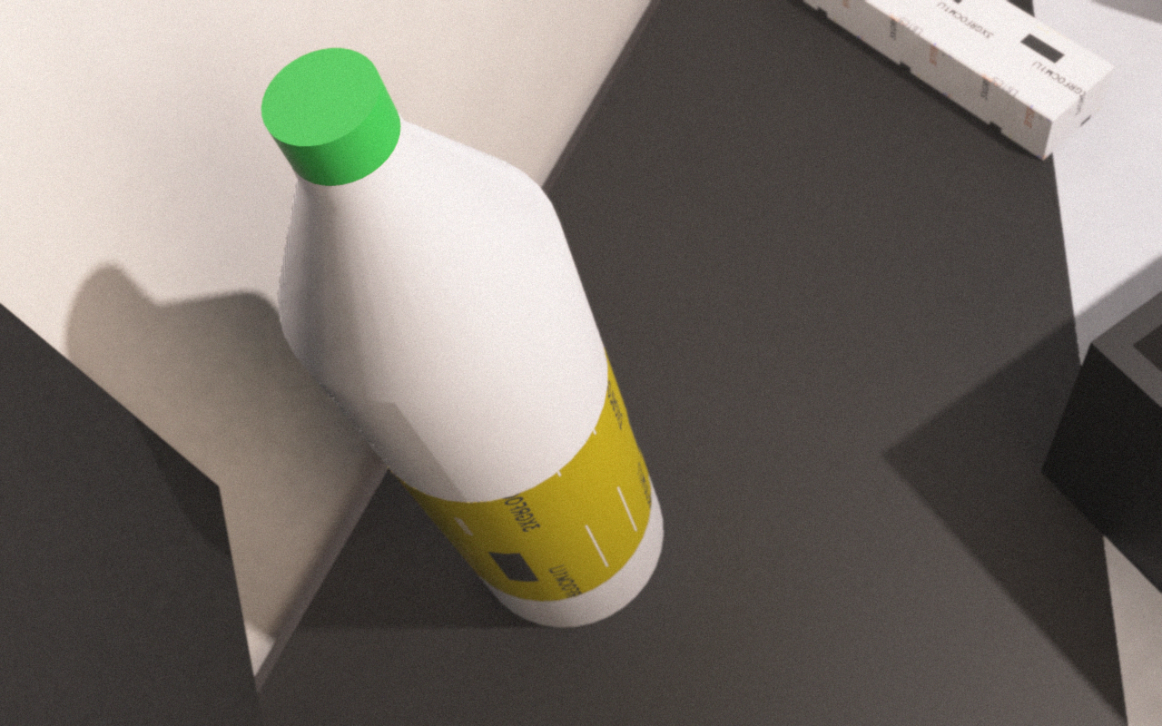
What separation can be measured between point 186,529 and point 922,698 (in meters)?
0.30

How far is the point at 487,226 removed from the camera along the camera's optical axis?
0.33 m

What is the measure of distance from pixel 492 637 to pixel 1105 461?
0.27 m

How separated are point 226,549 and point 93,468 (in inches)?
3.89

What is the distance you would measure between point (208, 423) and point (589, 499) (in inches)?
6.40

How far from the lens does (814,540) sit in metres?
0.54

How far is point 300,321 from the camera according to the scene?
340 millimetres

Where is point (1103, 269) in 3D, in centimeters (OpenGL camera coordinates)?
(24.7, 4.4, -57.1)

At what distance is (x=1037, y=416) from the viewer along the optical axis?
0.55 m

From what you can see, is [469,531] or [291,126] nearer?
[291,126]

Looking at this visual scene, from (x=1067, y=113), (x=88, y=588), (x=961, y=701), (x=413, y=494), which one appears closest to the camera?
(x=88, y=588)

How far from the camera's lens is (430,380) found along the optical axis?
333mm

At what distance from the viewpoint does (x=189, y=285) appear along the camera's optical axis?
1.472 ft

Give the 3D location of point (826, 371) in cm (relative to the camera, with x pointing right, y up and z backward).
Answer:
(11.7, -0.4, -57.4)

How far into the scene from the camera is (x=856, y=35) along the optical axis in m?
0.66

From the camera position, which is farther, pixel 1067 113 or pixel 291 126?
pixel 1067 113

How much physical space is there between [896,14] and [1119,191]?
14.3 centimetres

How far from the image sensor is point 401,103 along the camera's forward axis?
1.752 ft

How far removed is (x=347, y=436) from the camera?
0.59 m

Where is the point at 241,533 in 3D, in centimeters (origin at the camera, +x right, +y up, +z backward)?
(-15.0, -7.5, -53.2)

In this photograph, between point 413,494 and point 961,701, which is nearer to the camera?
point 413,494

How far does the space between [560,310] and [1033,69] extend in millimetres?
356

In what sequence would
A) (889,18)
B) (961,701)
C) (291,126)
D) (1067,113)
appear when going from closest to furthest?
(291,126)
(961,701)
(1067,113)
(889,18)
